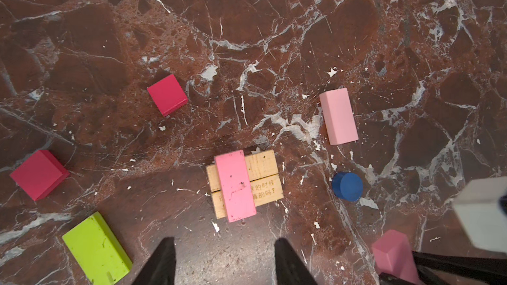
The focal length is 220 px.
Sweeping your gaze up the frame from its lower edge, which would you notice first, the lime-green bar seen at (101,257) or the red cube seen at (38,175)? the lime-green bar
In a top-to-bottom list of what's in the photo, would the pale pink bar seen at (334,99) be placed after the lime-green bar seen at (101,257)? no
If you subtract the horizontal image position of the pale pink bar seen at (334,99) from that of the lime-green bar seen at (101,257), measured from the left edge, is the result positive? no
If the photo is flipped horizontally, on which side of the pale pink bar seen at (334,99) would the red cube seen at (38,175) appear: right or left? right
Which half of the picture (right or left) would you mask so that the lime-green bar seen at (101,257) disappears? left
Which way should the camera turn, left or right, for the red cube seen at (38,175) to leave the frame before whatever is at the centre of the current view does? right
